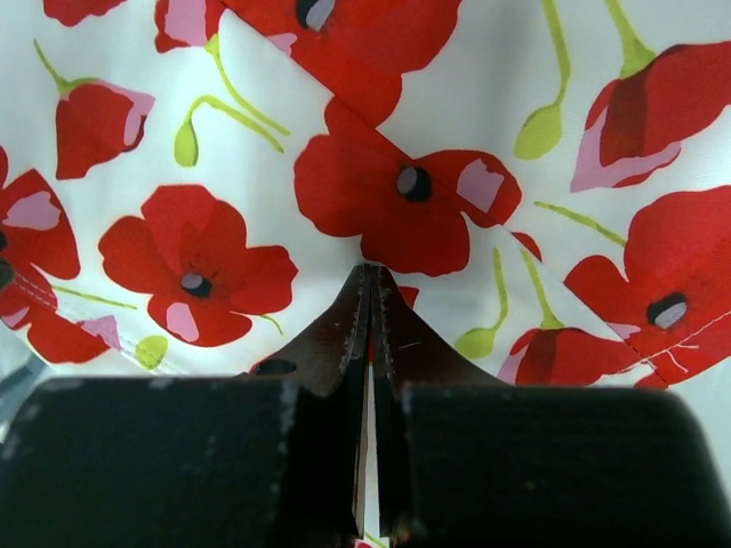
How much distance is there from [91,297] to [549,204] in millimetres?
178

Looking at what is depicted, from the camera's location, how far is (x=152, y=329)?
0.180m

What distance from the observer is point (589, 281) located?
0.485 ft

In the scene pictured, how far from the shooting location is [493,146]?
0.139m

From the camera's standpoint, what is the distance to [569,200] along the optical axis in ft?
0.464

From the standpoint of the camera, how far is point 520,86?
131mm

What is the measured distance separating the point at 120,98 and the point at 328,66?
0.072 meters

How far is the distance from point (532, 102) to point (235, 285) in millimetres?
119

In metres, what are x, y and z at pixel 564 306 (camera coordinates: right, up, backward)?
(0.063, -0.016, -0.151)

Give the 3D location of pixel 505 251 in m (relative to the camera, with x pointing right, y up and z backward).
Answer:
(0.042, 0.003, -0.150)

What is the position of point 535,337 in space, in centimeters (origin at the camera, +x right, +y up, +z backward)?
(5.5, -2.7, -15.5)

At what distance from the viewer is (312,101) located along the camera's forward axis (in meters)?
0.139

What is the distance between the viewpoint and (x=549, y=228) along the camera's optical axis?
0.476 feet

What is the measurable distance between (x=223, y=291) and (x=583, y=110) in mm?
136

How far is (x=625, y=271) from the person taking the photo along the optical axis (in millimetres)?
145

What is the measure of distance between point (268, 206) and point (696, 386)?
6.18 inches

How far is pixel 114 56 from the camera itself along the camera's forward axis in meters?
0.138

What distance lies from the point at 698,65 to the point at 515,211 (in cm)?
6.0
